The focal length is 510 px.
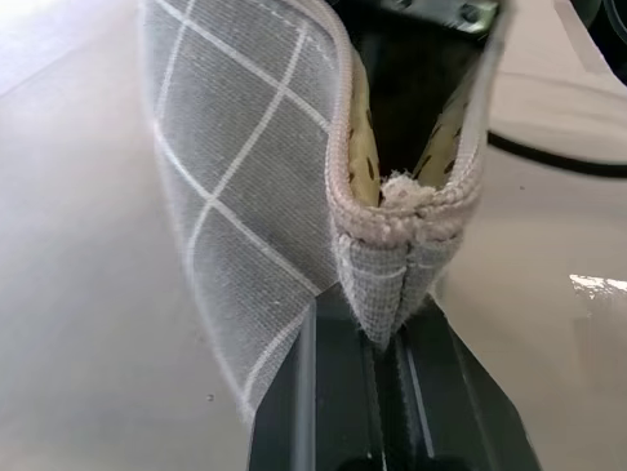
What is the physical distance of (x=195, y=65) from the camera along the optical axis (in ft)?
0.402

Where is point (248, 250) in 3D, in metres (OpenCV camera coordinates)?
(-0.015, 0.004, 0.114)

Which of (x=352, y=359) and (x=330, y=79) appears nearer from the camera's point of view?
(x=352, y=359)

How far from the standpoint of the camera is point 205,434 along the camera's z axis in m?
0.125

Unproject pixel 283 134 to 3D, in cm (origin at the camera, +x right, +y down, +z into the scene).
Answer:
(-0.6, -2.0, 10.8)

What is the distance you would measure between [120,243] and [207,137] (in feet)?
0.244

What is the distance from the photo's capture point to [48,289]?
0.164 m

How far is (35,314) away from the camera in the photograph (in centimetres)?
15.7

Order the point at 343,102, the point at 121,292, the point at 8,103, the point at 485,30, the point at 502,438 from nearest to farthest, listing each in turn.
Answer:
the point at 502,438, the point at 343,102, the point at 485,30, the point at 121,292, the point at 8,103

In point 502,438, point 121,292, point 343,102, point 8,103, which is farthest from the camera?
point 8,103

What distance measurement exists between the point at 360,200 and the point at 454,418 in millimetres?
29

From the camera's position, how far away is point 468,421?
6.0cm

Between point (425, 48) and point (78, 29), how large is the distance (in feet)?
0.936

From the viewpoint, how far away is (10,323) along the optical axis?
0.154 metres

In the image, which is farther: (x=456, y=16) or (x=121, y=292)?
(x=121, y=292)

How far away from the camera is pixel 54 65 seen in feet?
0.962

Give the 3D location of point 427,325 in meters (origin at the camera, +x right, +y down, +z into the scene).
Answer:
(0.016, 0.013, 0.072)

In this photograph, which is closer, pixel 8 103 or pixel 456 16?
pixel 456 16

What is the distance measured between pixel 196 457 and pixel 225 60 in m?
0.093

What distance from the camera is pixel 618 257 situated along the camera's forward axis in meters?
0.188

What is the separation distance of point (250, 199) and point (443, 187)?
55 mm

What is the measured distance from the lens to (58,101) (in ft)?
0.849

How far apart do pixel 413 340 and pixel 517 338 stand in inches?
4.18
